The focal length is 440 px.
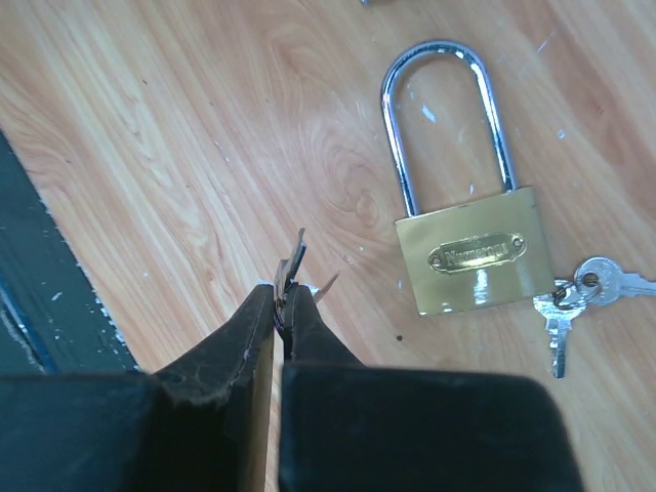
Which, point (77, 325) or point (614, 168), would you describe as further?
point (77, 325)

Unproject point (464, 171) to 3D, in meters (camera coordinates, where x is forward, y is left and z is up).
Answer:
(0.199, -0.060, 0.033)

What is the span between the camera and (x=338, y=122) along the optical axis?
0.21 meters

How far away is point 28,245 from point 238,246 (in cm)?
14.5

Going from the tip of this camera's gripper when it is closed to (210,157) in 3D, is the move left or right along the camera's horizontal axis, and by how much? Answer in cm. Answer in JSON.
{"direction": "left", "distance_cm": 4.3}

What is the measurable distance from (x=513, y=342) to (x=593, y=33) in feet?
0.43

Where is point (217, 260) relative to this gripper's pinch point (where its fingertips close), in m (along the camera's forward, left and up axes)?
(0.085, 0.041, 0.009)

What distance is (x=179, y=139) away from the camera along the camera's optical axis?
22.7cm

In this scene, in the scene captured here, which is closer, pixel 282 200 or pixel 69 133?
pixel 282 200

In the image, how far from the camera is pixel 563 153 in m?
0.19

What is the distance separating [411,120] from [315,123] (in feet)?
0.15

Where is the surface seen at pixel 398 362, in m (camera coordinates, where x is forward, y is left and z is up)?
(0.219, -0.034, -0.057)

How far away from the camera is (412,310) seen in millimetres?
214

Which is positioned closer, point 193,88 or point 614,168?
point 614,168

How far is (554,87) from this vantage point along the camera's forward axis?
0.19 meters

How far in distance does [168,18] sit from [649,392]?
28.2cm

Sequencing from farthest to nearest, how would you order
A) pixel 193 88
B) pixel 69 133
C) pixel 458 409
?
pixel 69 133
pixel 193 88
pixel 458 409

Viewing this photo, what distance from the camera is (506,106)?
0.626 feet

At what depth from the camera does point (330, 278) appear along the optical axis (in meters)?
0.22

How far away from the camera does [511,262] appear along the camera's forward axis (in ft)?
0.61

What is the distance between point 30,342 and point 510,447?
0.32m

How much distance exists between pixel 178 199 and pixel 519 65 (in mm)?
173

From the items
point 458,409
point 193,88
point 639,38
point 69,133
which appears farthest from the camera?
point 69,133

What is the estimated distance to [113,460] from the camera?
0.03 metres

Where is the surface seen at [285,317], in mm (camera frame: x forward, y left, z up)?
(112, 11, -18)

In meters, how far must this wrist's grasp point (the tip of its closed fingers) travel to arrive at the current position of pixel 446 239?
0.08

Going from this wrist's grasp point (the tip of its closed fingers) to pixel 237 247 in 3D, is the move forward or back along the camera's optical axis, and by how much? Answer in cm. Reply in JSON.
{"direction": "forward", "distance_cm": 8.1}
